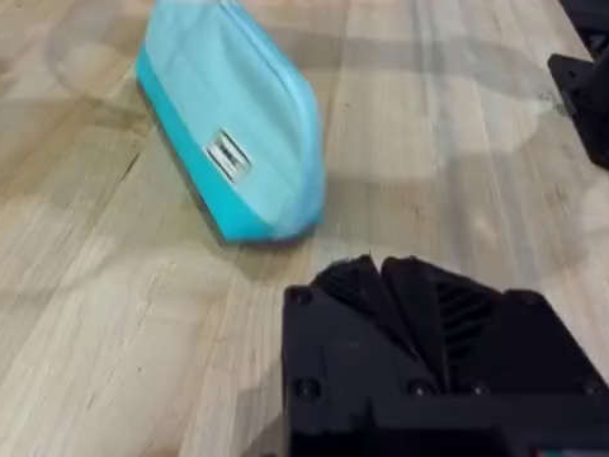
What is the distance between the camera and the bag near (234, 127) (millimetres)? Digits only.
273
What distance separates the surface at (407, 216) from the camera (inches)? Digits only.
13.6
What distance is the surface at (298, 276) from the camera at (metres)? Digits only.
0.289
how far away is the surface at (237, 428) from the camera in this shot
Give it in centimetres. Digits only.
22.2
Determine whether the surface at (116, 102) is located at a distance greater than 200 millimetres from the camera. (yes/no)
yes
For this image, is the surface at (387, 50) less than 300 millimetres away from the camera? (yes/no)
no
